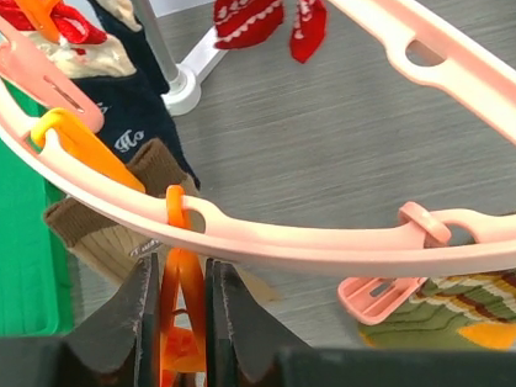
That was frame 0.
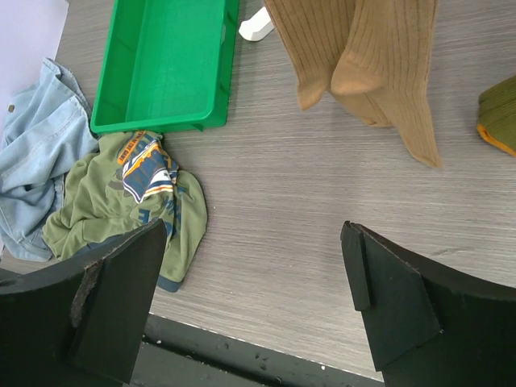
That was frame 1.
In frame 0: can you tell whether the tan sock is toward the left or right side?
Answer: left
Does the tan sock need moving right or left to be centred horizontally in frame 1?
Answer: left
